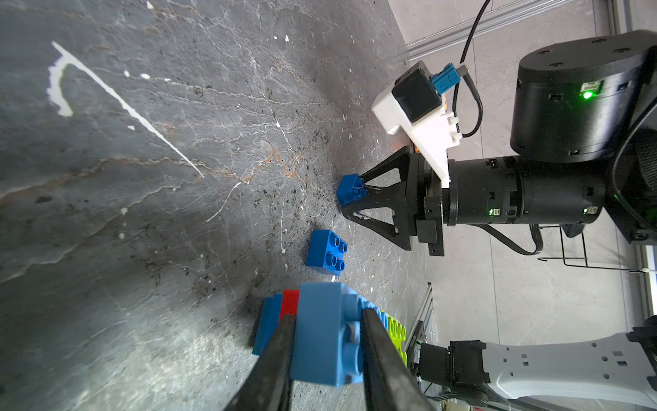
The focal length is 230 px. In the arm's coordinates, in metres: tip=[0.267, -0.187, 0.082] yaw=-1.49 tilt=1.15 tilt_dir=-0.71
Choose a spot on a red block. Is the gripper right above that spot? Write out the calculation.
Red block: at (291, 294)
Going straight down, the gripper lands at: (327, 326)
Error right in the image ≈ 0.016 m (as if seen from straight overhead; perspective puts the point's pixel left of the landing spot)
Error up in the image ≈ 0.007 m
Image right, in the arm's axes = (cos(yaw), sin(yaw)) = (cos(-1.49), sin(-1.49)) = (0.081, -0.997)
Image up, in the arm's axes = (-sin(yaw), cos(yaw)) = (0.997, 0.081)
Move = error right × image right + error up × image up = 0.016 × (0.081, -0.997) + 0.007 × (0.997, 0.081) = (0.008, -0.015) m
Goal = tip + move = (0.267, -0.187) + (0.008, -0.015) = (0.275, -0.202) m
Distance to move = √(0.008² + (-0.015)²) = 0.017 m
Lined up (within 0.02 m)? 0.017 < 0.02, so yes
